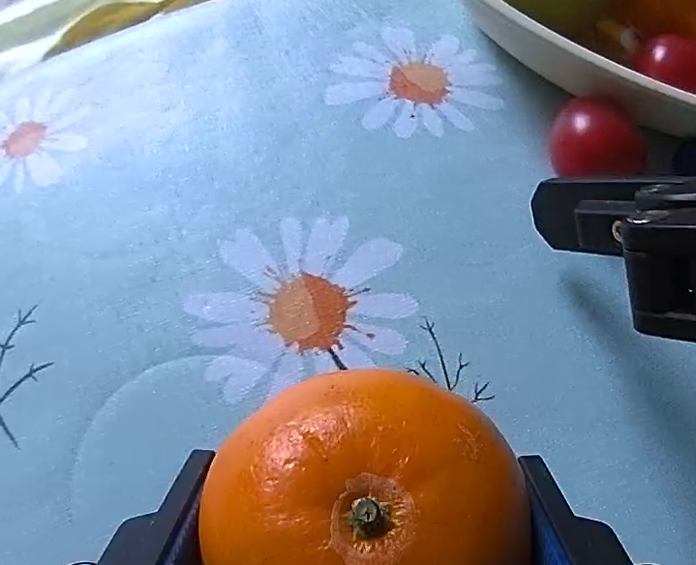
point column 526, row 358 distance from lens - 0.149 metres.
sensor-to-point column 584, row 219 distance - 0.134 metres.
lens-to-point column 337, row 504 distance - 0.080 metres.
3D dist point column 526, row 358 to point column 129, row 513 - 0.108 metres.
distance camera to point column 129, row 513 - 0.130 metres.
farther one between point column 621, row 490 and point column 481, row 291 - Point column 481, row 291.
